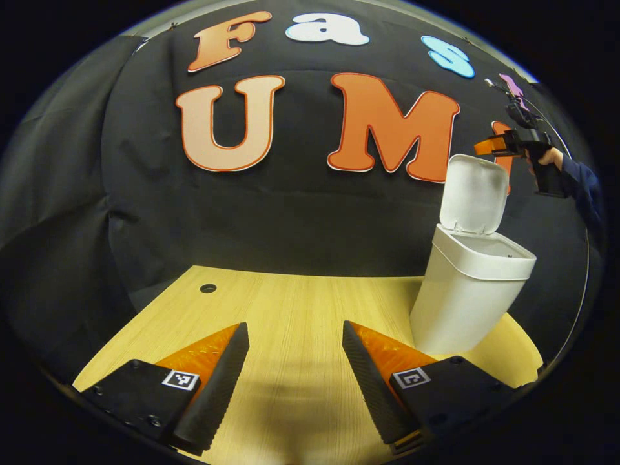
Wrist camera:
Estimate depth: pixel (148, 251). Measure in cm.
approximately 54.9 centimeters
Let me know the depth of pixel (370, 199). Measure in cm.
approximately 51.0 centimeters
For the light wooden desk located at (294, 303) and pixel (317, 341), which is farther from the camera?
the light wooden desk located at (294, 303)
Pixel (188, 212) and pixel (238, 333): which is further from the camera?
pixel (188, 212)
What's the distance from my viewpoint to pixel (318, 196) in cm?
approximately 51.0 centimeters
Estimate the distance that separates pixel (317, 341) and the light wooden desk located at (294, 303). Measure in cm.
approximately 15.8 centimeters
